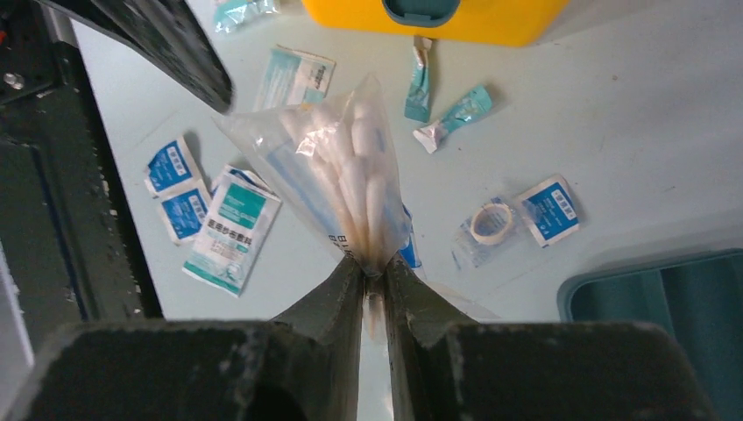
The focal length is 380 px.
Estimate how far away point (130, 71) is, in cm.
35.7
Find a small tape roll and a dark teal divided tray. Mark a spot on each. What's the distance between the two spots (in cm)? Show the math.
Small tape roll: pixel (488, 240), depth: about 32.7 cm
Dark teal divided tray: pixel (679, 294), depth: about 31.0 cm
Offset in the image plane: about 16.1 cm
Depth offset = 32.7 - 31.0 = 1.7 cm
Total distance = sqrt(offset in the image plane^2 + depth offset^2) = sqrt(16.1^2 + 1.7^2) = 16.2 cm
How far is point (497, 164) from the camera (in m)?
0.328
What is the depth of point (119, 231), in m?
0.356
